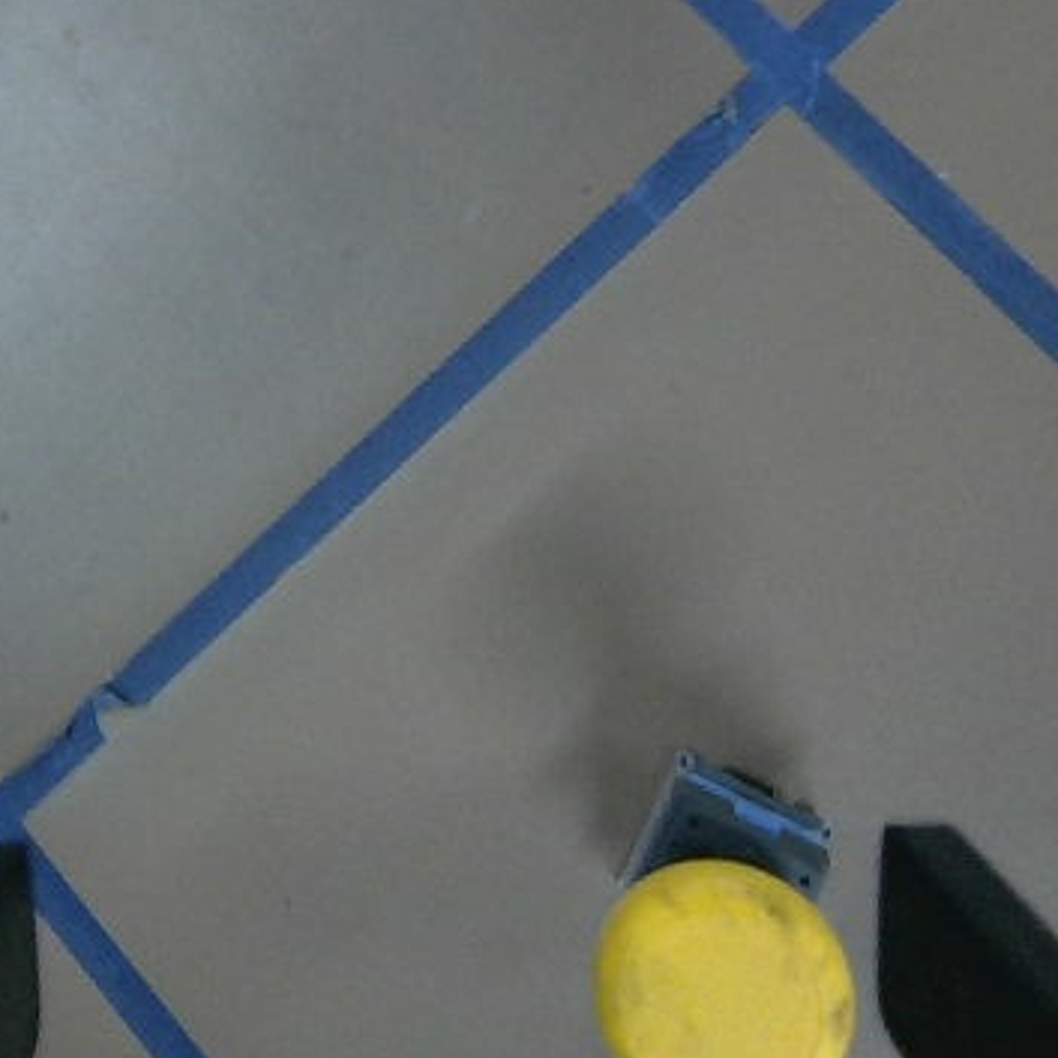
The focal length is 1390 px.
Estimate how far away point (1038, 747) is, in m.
0.27
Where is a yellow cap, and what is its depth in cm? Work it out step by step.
Pixel: (720, 966)
Edges: (597, 972), (849, 972)
Size in the image = 849 - 597 = 252 px
Real size ~ 3.9 cm
Distance from the camera = focal length * real size / size in the image = 1390 * 3.9 / 252 = 21.5 cm
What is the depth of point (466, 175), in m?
0.30
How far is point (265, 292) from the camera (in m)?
0.31
